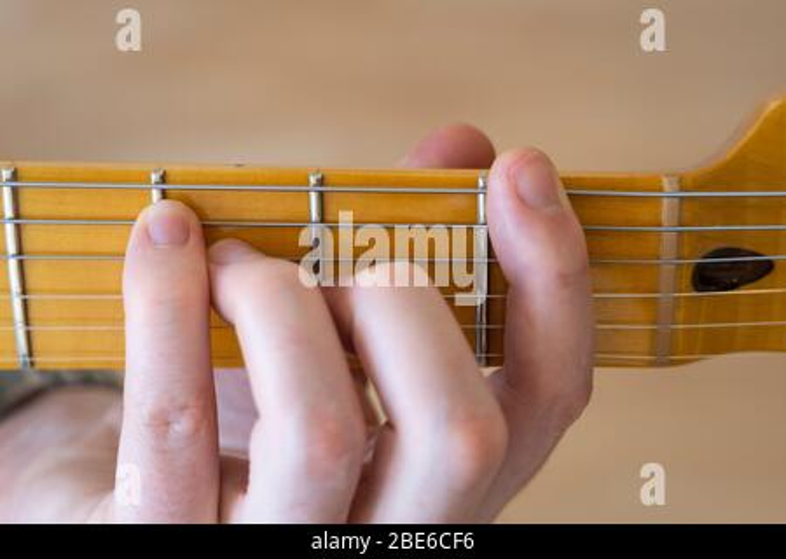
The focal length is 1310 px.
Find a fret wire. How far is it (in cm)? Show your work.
Location: (481, 275)
Edge pixels: (481, 175), (481, 365)
Size in pixels = 365 − 175 = 190 px
Actual size ≈ 4.3 cm
Distance = focal length × actual size / size in pixels = 1310 × 4.3 / 190 = 29.6 cm
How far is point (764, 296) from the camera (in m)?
0.308
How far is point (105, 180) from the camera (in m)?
0.292
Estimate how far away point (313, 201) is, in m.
0.293
